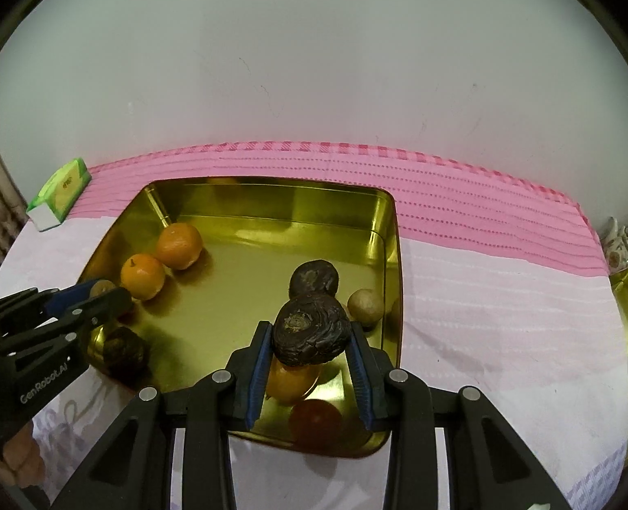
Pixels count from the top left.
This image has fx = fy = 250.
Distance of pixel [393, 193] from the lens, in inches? 10.1
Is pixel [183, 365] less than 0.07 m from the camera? no
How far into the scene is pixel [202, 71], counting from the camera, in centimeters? 24.9
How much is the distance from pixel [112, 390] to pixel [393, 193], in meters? 0.327
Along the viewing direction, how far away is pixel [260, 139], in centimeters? 32.9
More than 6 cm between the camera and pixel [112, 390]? yes
